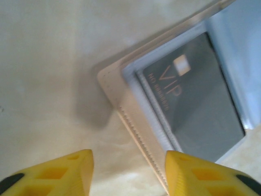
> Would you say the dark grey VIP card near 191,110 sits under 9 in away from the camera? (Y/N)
Y
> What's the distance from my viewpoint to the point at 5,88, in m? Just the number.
0.086
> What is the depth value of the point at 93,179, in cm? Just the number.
10.6
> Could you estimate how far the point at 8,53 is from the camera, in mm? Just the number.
85
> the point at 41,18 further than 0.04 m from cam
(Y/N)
Y
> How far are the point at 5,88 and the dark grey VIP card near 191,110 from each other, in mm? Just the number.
115
